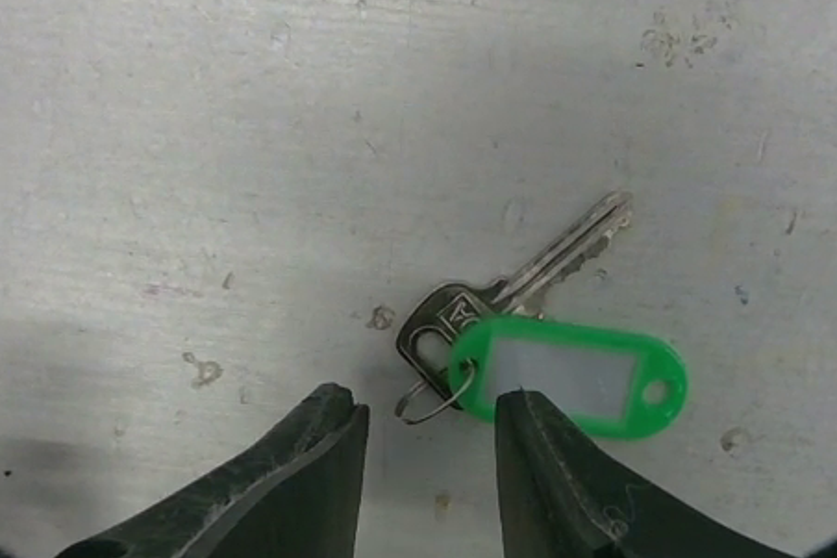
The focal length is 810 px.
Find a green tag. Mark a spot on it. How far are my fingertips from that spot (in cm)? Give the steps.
Where the fingertips would meet: at (426, 397), depth ≈ 14.9 cm
Green tag: at (608, 373), depth ≈ 16.2 cm
Forward = object depth − fingertip depth = 16.2 − 14.9 = 1.3 cm
Right of the fingertips ≈ 3.6 cm
Down from the fingertips ≈ -0.3 cm
Distance = √(forward² + right² + down²) = √(1.3² + 3.6² + (-0.3)²) = 3.8 cm
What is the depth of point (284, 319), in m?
0.159
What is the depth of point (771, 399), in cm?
16.6
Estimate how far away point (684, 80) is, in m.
0.148
